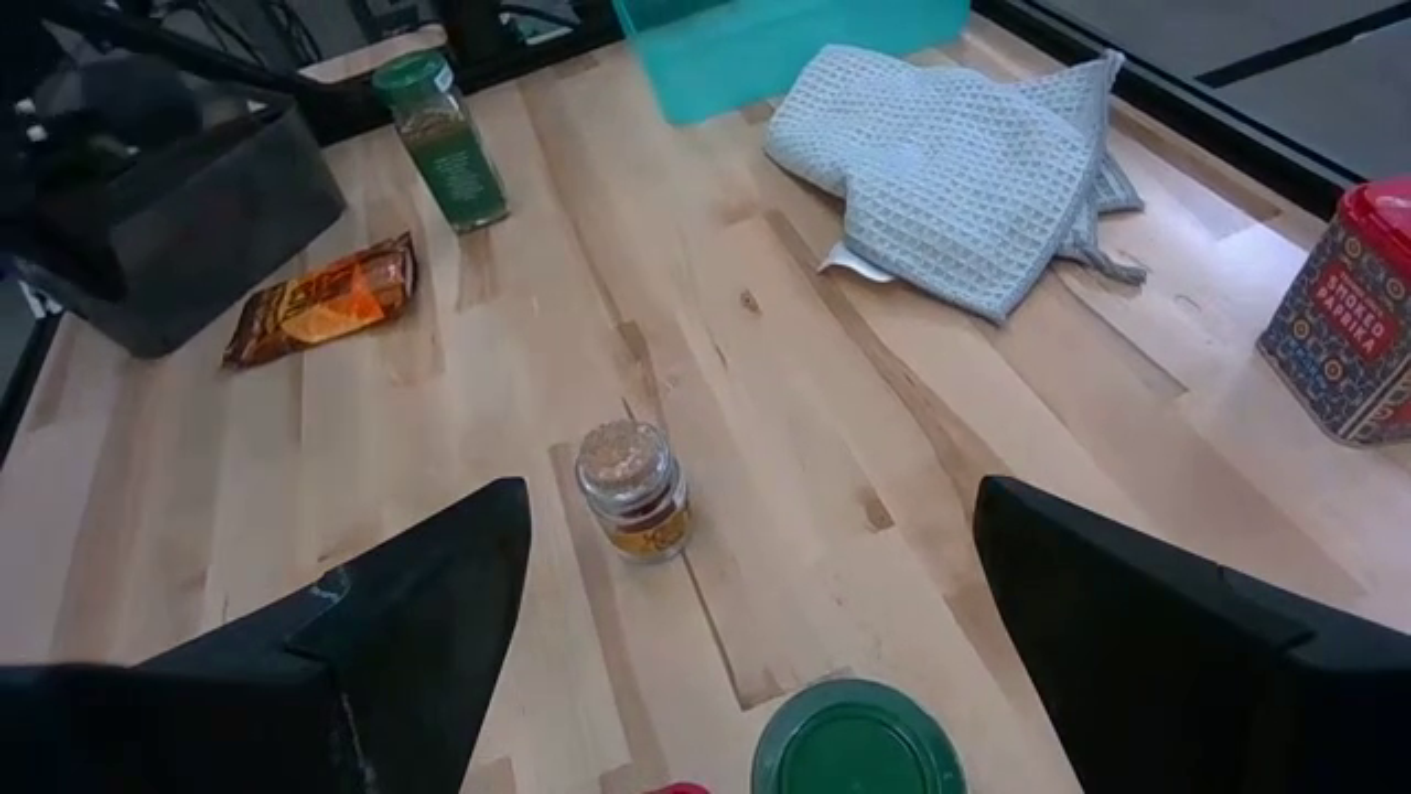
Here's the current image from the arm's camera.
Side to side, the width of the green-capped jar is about 4 cm.
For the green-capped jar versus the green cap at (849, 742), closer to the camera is the green cap.
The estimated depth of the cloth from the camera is 40 cm.
